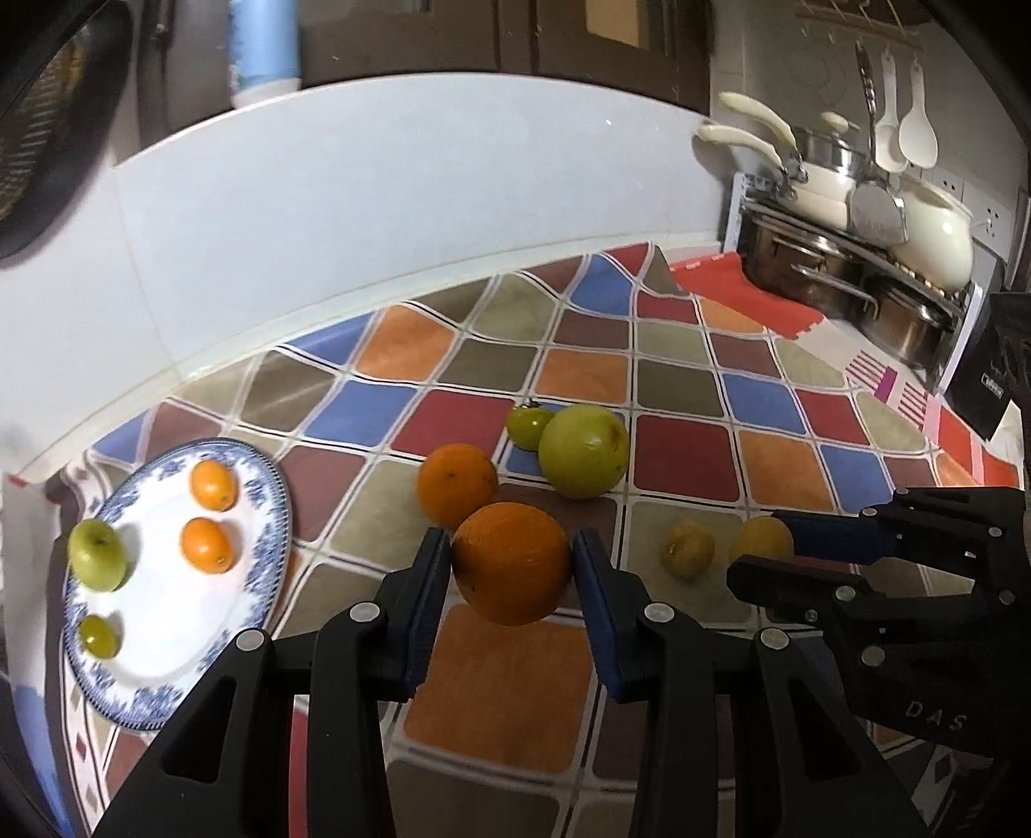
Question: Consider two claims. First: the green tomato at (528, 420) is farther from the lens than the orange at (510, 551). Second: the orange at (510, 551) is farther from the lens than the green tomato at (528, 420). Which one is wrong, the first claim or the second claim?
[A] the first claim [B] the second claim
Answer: B

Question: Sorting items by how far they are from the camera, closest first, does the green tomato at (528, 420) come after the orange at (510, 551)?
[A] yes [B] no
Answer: A

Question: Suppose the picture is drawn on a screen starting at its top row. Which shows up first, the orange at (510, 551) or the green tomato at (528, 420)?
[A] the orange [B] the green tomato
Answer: B

